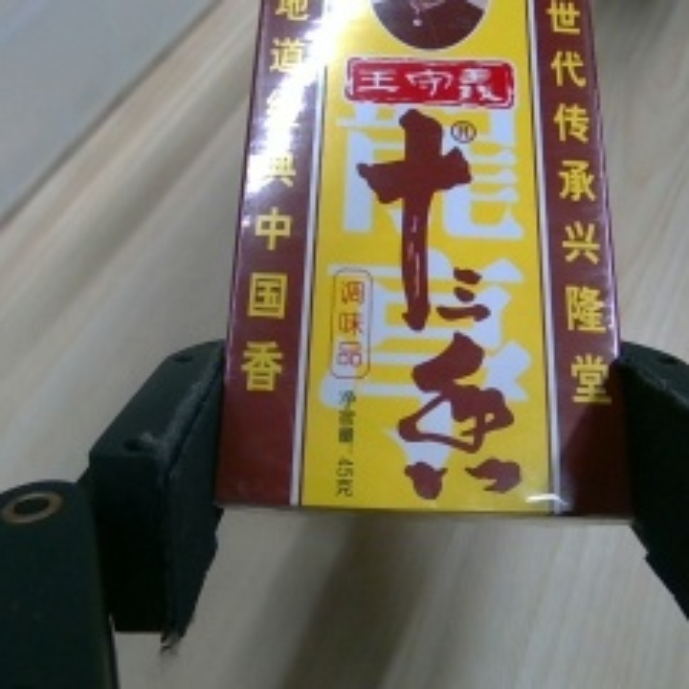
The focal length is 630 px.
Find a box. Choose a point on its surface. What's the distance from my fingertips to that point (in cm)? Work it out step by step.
Where the fingertips would meet: pixel (415, 386), depth ≈ 11.4 cm
Box: pixel (423, 348), depth ≈ 8.7 cm
Forward = object depth - fingertip depth = 8.7 - 11.4 = -2.7 cm
Right of the fingertips ≈ -0.1 cm
Down from the fingertips ≈ -0.7 cm
Total distance = sqrt(forward^2 + right^2 + down^2) = sqrt((-2.7)^2 + (-0.1)^2 + (-0.7)^2) = 2.8 cm
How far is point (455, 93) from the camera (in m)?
0.099
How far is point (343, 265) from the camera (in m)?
0.091
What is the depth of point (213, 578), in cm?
13.6
